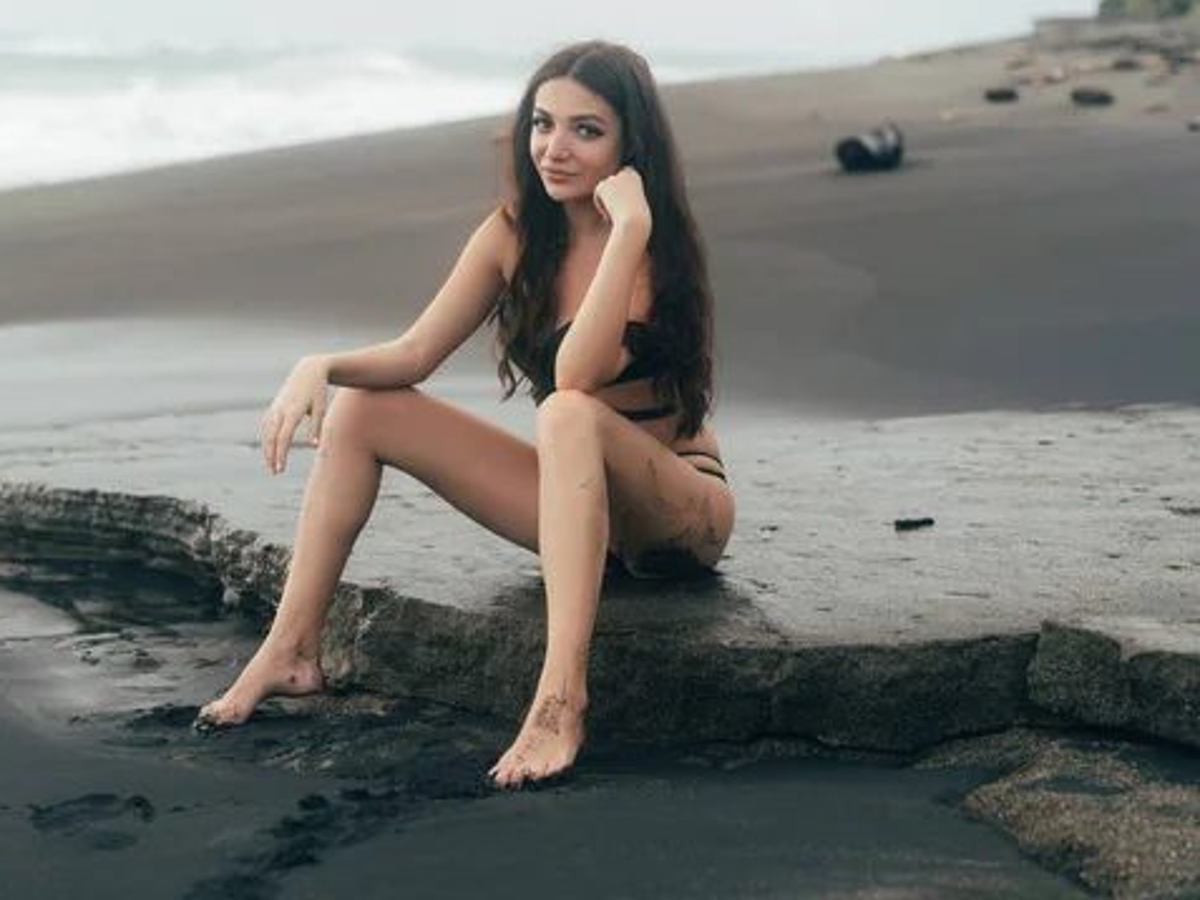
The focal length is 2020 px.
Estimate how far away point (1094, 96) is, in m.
14.531
